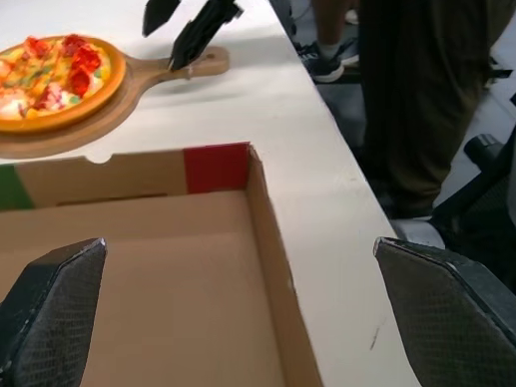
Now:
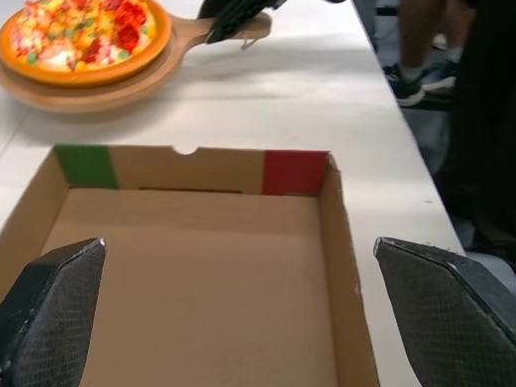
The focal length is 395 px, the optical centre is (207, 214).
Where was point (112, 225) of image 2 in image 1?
[31, 250]
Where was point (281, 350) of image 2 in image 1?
[224, 356]
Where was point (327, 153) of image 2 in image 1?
[247, 144]
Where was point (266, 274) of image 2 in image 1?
[201, 278]
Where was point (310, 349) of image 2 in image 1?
[254, 350]
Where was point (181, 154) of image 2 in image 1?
[95, 163]
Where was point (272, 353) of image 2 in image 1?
[216, 361]
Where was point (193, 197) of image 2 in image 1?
[116, 207]
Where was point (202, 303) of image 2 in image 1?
[136, 320]
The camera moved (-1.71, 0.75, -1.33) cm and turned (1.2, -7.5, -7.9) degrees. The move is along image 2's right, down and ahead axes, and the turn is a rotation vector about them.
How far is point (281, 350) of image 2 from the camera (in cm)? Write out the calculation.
In image 1: (224, 356)
Lens distortion: small
Without the rotation = (224, 356) rotated by (-1.2, 7.5, 7.9) degrees = (256, 372)
Shift in x = 256 − 281 = -25 px
Pixels from centre = 256 − 207 = 49 px
Depth = (focal length × move right − pixels from centre × move ahead) / shift = (395 × (-1.71) − 49 × (-1.33)) / (-25) = (-675.45 − (-65.17)) / (-25) = -610.28 / (-25) = 24.4 cm
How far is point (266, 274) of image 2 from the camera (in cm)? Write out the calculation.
In image 1: (201, 278)
Lens distortion: small
Without the rotation = (201, 278) rotated by (-1.2, 7.5, 7.9) degrees = (243, 289)
Shift in x = 243 − 266 = -23 px
Pixels from centre = 243 − 207 = 36 px
Depth = (focal length × move right − pixels from centre × move ahead) / shift = (395 × (-1.71) − 36 × (-1.33)) / (-23) = (-675.45 − (-47.88)) / (-23) = -627.57 / (-23) = 27.3 cm
